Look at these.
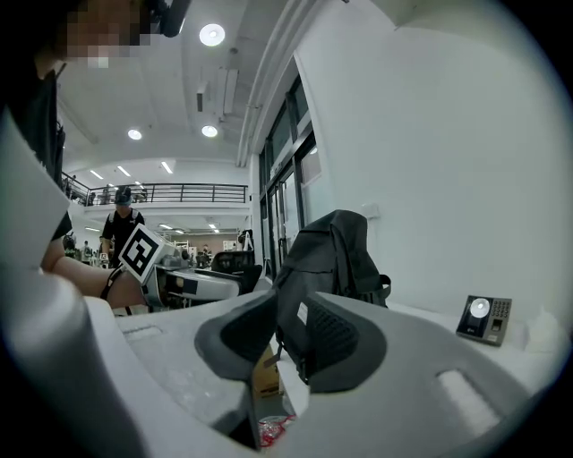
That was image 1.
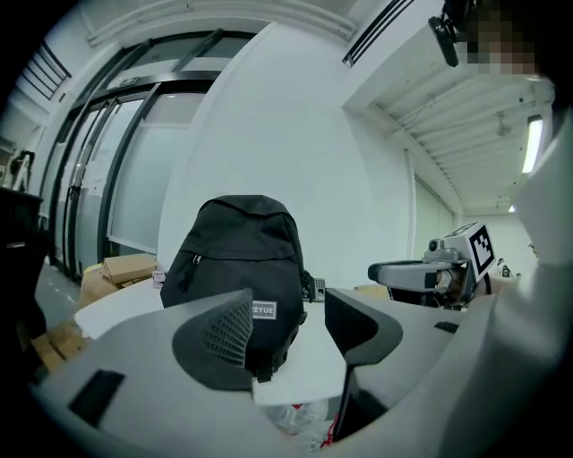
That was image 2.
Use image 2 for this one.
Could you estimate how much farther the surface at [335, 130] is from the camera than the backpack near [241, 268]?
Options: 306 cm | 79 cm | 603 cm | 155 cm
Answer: 79 cm
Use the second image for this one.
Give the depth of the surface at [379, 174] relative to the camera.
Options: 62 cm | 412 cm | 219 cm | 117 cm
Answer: 117 cm
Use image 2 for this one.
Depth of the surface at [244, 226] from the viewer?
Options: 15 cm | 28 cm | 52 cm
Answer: 28 cm
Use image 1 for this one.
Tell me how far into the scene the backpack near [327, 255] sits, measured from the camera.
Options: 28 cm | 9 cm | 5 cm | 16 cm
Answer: 28 cm
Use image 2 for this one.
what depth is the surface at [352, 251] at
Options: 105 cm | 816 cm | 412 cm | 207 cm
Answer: 105 cm
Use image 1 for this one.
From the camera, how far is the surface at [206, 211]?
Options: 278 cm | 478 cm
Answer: 478 cm
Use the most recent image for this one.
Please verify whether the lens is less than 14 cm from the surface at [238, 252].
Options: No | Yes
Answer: No
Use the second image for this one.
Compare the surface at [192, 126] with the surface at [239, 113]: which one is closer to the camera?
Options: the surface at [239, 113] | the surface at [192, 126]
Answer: the surface at [192, 126]
